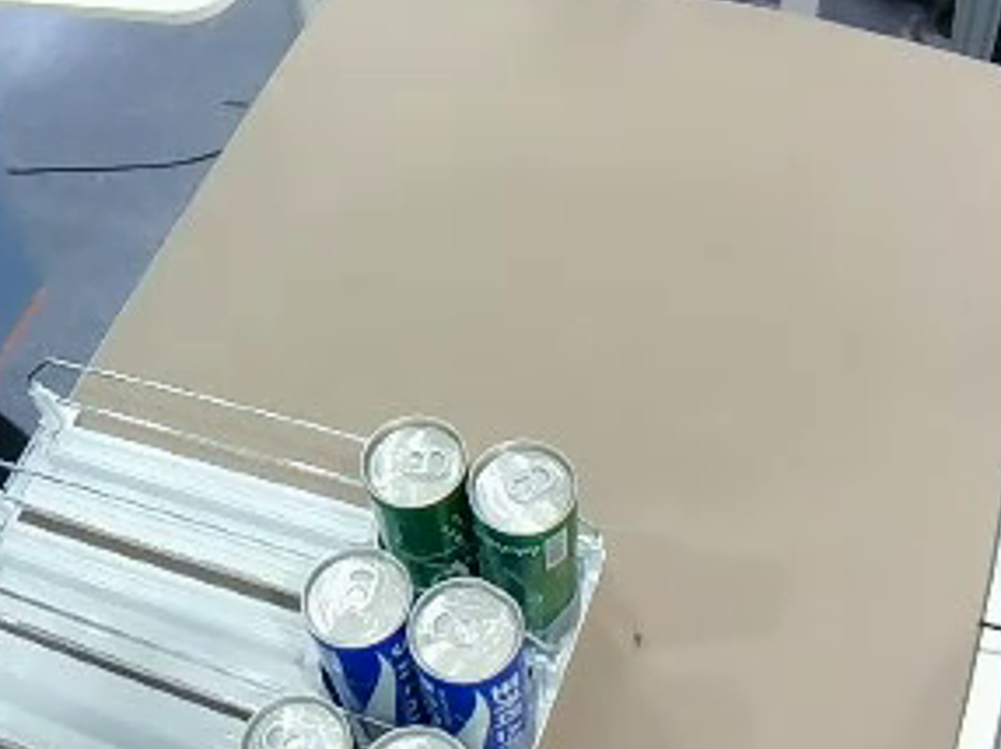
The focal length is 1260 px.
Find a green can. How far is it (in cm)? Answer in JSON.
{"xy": [523, 484], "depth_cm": 58.3}
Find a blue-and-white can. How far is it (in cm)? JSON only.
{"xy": [358, 589], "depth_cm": 57.2}
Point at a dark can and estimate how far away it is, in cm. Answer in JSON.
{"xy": [295, 747], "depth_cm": 55.8}
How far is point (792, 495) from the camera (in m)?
0.72
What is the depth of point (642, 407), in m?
0.76
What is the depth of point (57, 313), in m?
2.10
